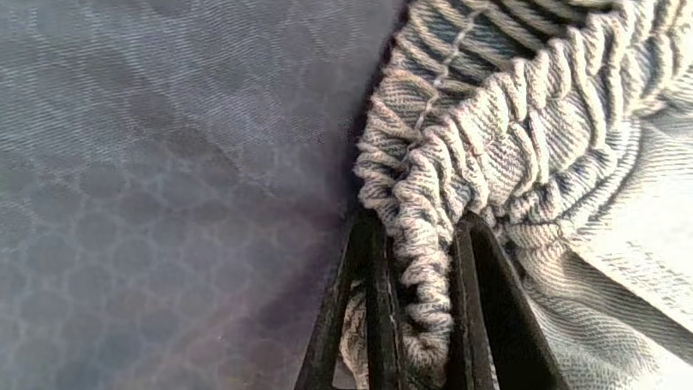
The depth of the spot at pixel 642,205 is 0.11 meters.
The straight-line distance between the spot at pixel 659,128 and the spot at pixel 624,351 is 0.05 meters.
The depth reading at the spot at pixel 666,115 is 0.11 meters.
